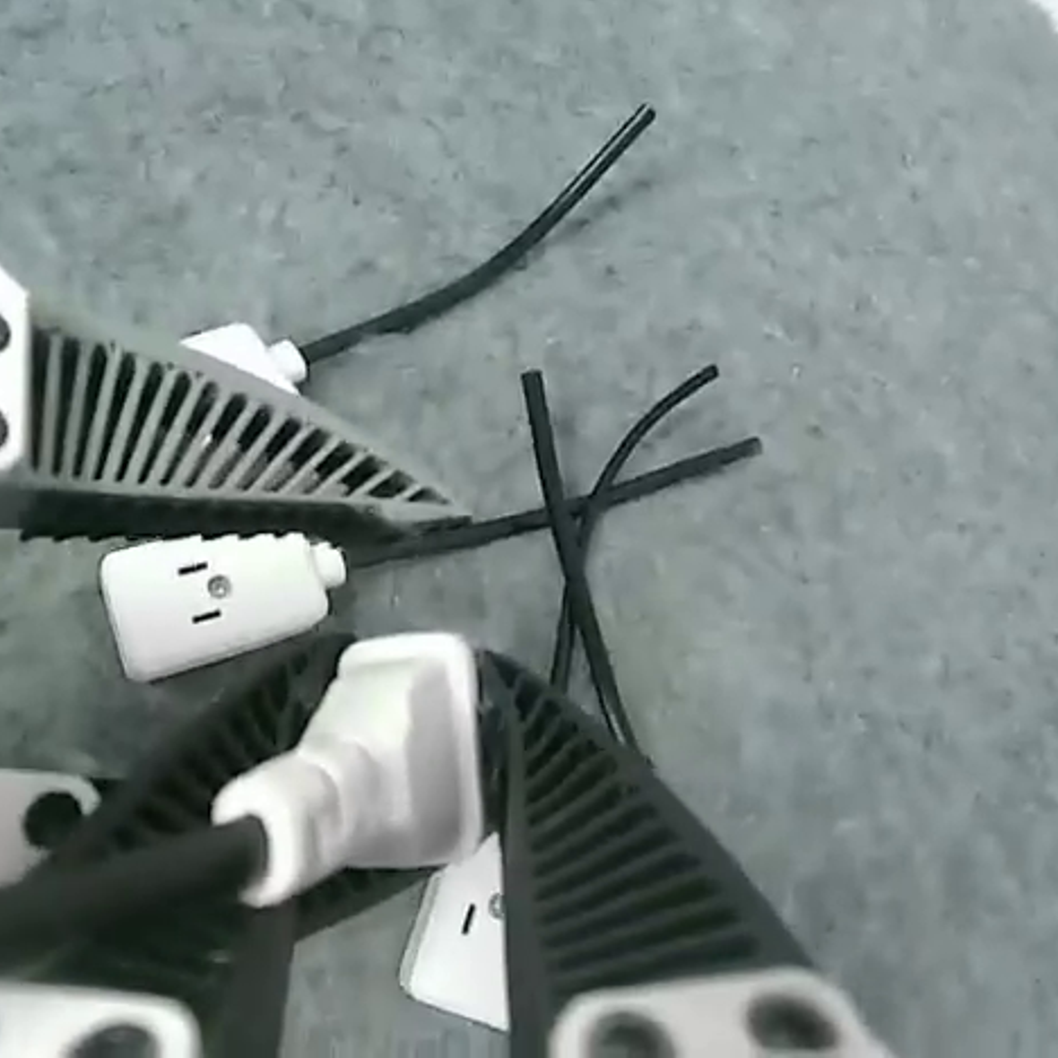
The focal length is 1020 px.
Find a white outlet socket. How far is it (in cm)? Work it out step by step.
Pixel: (206, 606)
Endpoints: (108, 622), (345, 562)
Span in pixels = sqrt((345 - 108)^2 + (622 - 562)^2) = 244 px
Physical span ≈ 5.7 cm
Distance = focal length * physical span / span in pixels = 1020 * 5.7 / 244 = 23.8 cm
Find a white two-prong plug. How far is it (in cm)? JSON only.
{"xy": [387, 753], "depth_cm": 9.4}
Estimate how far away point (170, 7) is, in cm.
30.6
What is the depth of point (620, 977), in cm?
7.7
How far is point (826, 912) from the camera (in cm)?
27.3
